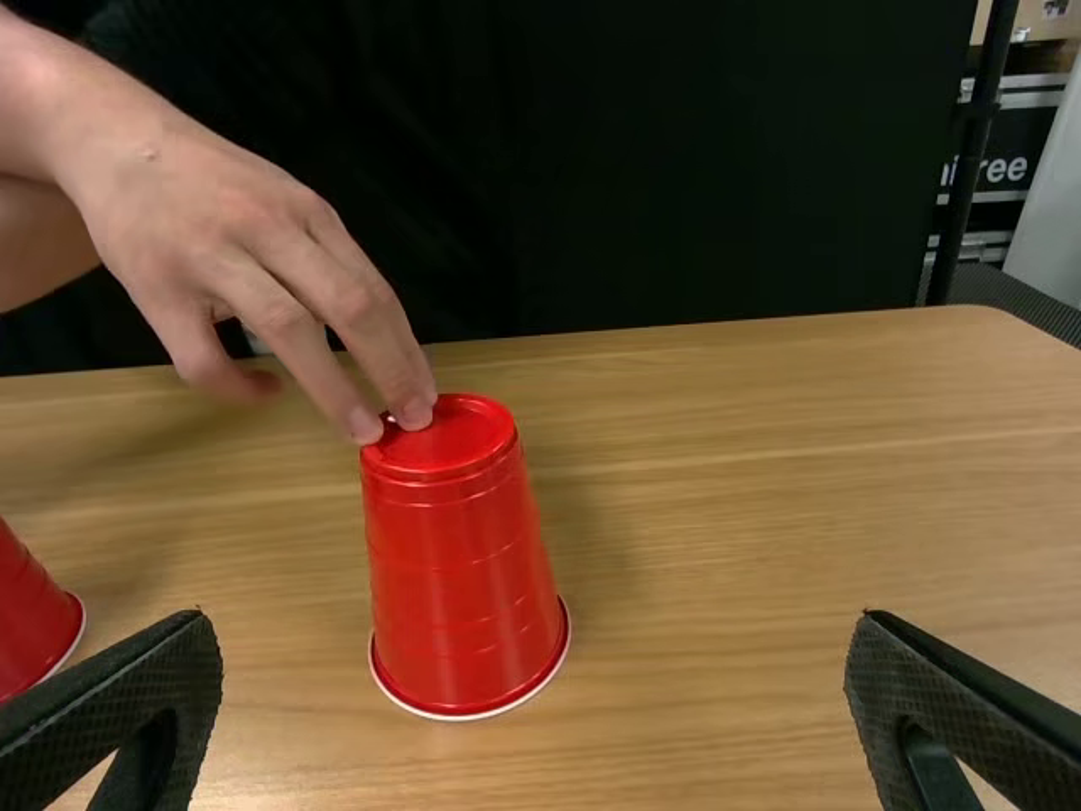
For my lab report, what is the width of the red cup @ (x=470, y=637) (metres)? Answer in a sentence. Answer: The breadth of the red cup @ (x=470, y=637) is about 0.074 m.
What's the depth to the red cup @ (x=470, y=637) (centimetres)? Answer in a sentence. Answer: The red cup @ (x=470, y=637) appears at a camera distance of 26.2 cm.
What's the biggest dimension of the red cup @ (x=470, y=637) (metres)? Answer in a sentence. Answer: Tip to tip, the red cup @ (x=470, y=637) measures about 0.137 m.
